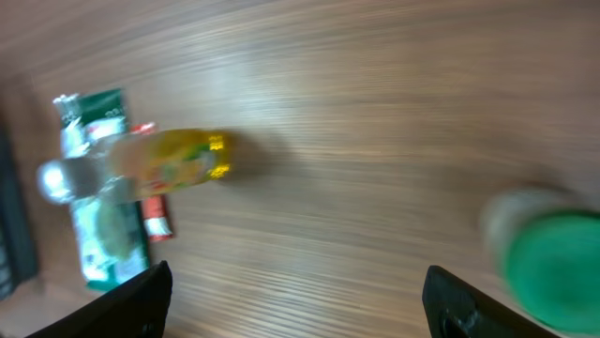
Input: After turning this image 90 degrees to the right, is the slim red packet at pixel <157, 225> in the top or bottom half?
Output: top
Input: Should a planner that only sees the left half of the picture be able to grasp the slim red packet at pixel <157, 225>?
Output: yes
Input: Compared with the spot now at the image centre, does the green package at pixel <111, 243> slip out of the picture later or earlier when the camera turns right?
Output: earlier
